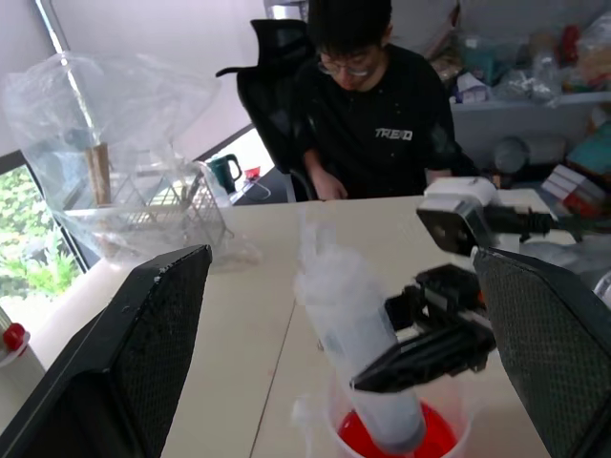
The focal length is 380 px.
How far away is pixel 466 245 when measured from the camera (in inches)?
9.47

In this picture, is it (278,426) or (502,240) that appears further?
(278,426)

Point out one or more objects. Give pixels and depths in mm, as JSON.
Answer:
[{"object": "syringe", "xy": [354, 334], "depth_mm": 209}, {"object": "person", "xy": [372, 94], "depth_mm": 904}]

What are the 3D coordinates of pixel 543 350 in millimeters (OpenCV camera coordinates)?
(46, 23, 72)

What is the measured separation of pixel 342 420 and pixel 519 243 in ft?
0.575

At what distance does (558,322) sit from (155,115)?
1.712 ft

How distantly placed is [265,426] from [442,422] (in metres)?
0.163

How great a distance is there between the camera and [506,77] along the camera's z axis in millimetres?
1342

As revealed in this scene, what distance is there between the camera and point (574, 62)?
1306 millimetres

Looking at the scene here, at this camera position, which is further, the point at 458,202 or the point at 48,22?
the point at 48,22

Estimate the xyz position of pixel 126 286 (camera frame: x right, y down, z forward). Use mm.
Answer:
(-35, 11, 73)

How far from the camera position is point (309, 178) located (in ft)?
3.537

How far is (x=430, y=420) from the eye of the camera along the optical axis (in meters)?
0.275

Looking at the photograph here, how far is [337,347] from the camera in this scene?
0.214 m

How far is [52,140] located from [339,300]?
0.473m

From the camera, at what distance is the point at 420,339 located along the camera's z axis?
21.7cm

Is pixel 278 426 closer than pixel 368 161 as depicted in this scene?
Yes

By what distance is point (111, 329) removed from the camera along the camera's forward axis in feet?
0.203
